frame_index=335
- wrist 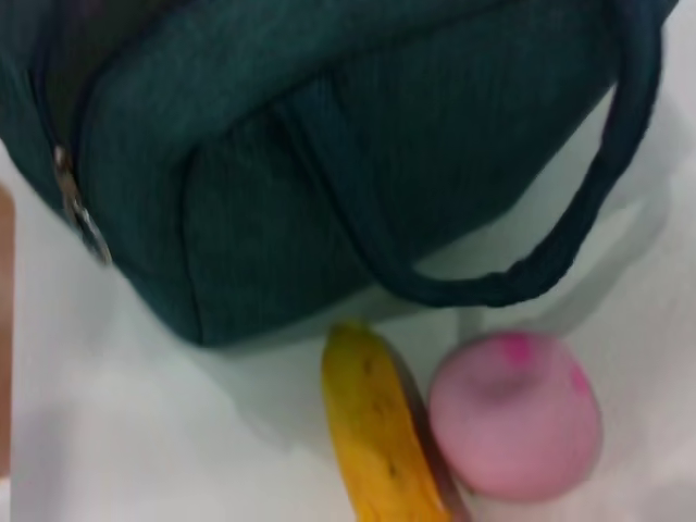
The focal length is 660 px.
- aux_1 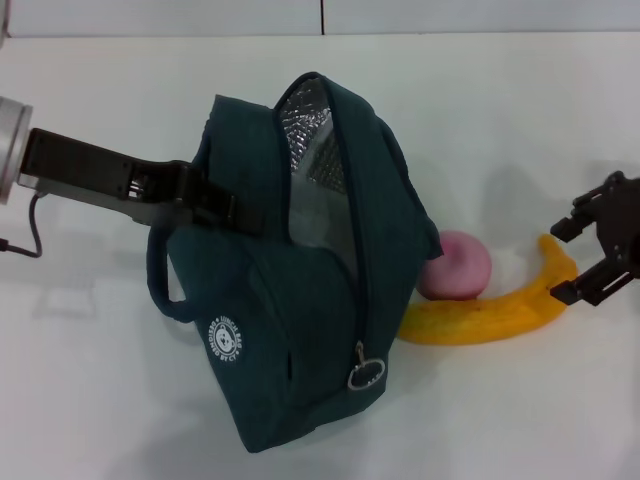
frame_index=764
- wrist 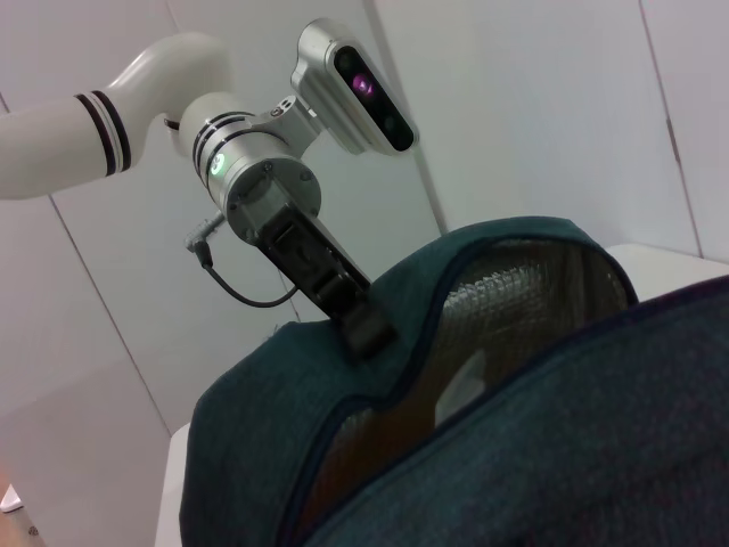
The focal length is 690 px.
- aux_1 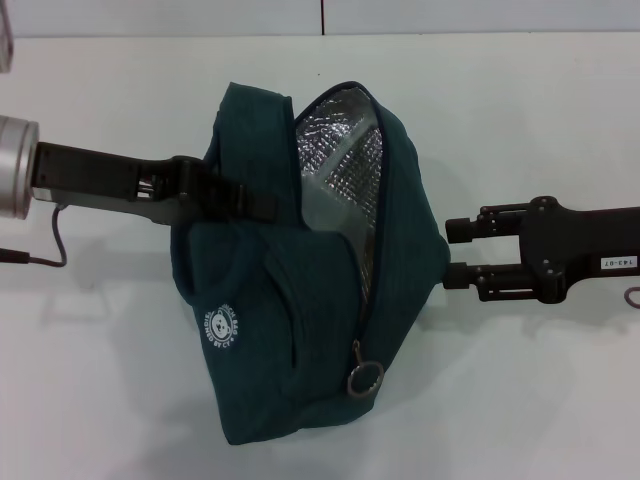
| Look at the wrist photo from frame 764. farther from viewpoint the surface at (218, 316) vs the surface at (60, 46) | surface at (218, 316) |
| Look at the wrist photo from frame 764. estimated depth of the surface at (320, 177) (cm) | 148.7 |
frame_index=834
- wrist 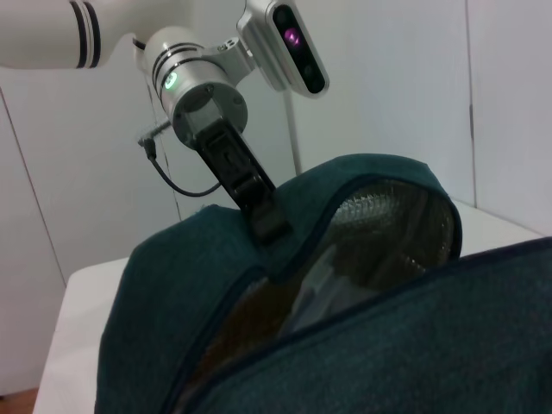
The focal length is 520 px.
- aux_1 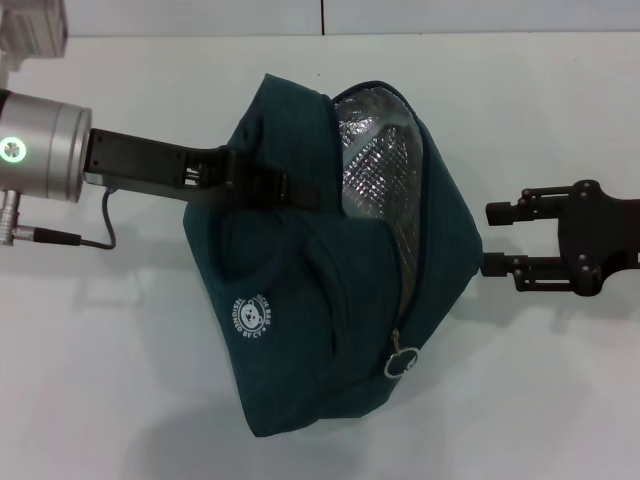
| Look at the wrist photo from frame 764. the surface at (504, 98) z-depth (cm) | 99.1 |
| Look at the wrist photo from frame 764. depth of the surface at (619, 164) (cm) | 79.7 |
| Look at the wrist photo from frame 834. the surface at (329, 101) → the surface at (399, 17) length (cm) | 37.1 |
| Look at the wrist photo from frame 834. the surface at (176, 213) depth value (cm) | 161.1 |
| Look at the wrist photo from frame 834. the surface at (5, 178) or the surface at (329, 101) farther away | surface at (5, 178) |
